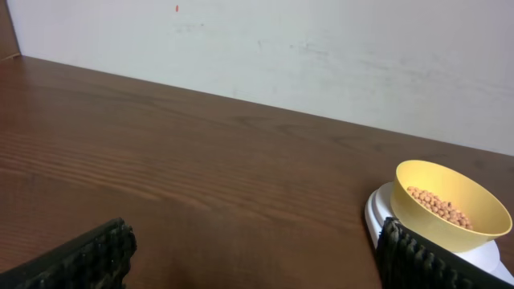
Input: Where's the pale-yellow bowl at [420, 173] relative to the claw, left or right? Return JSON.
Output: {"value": "right"}
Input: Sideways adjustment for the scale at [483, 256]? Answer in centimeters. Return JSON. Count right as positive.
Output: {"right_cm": 24.8}
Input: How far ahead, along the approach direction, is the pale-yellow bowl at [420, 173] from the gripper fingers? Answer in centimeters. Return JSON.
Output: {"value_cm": 22.0}
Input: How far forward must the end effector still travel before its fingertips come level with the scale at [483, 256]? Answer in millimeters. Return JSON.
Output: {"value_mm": 132}
